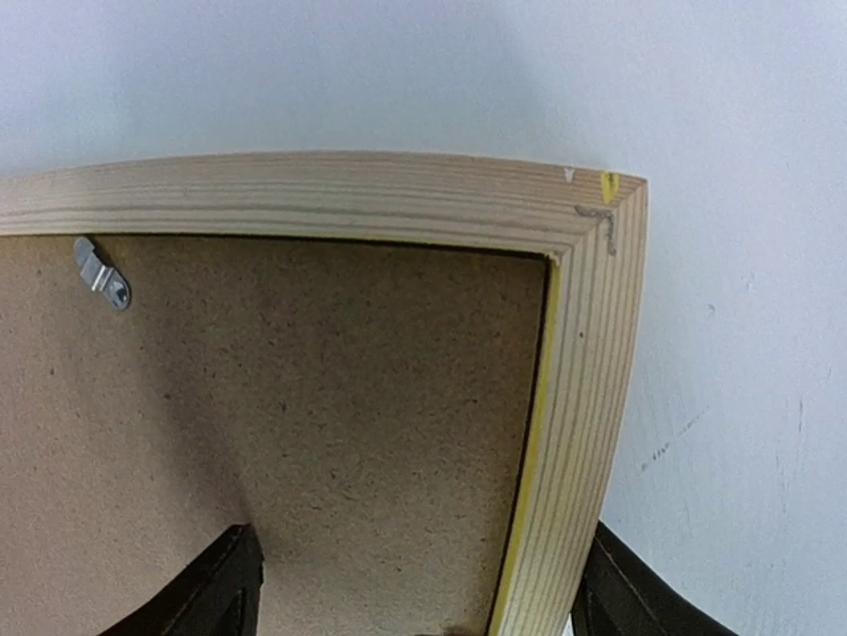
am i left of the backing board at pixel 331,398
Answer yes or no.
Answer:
no
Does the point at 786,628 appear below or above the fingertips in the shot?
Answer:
below
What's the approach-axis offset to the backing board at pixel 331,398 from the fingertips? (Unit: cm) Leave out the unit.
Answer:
1.0
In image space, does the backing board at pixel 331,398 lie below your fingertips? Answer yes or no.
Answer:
no
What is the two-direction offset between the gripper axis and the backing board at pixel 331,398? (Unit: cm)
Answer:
left: 1.5, up: 3.6
